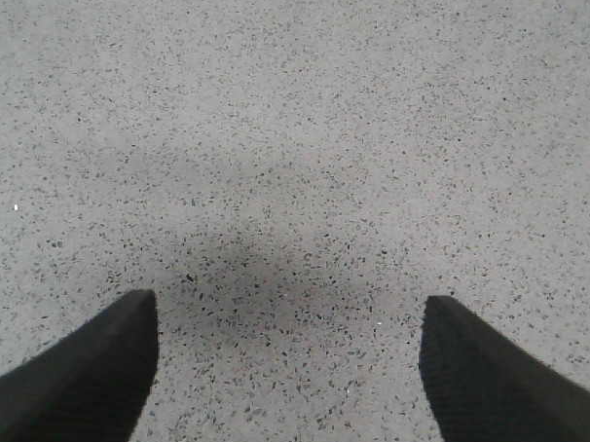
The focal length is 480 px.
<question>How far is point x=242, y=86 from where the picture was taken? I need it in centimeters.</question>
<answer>34.7</answer>
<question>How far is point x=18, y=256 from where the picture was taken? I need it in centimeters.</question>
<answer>28.9</answer>
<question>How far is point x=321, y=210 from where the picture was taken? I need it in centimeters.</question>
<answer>30.7</answer>
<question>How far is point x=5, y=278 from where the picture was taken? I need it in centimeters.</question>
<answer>28.3</answer>
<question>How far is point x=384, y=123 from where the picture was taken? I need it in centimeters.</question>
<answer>33.7</answer>
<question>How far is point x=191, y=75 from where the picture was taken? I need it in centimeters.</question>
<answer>35.0</answer>
